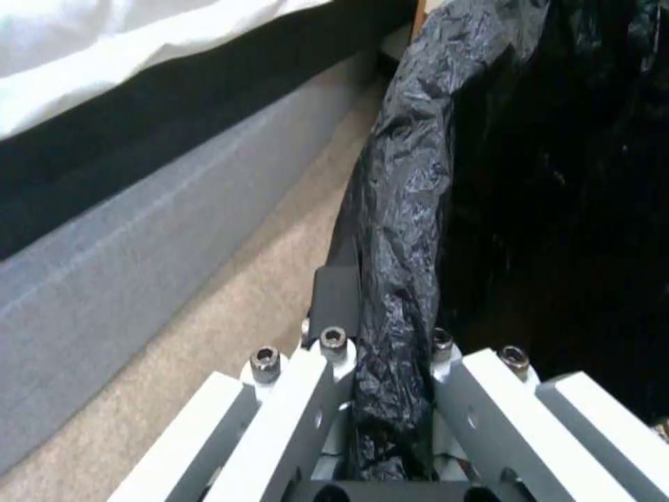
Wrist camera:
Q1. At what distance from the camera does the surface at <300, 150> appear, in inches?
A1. 27.1

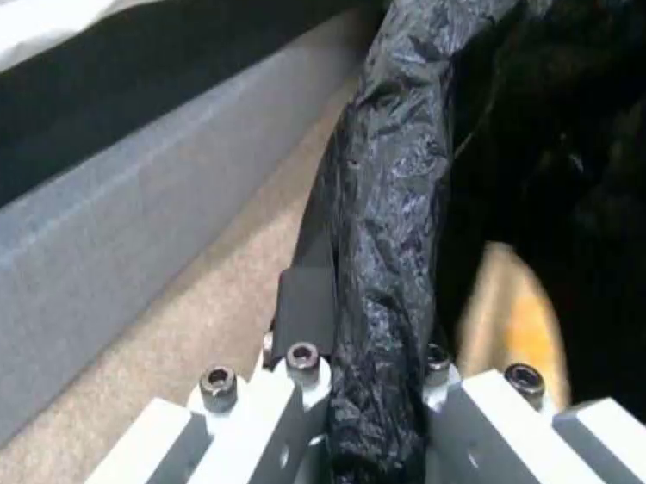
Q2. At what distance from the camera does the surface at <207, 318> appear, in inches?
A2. 22.3

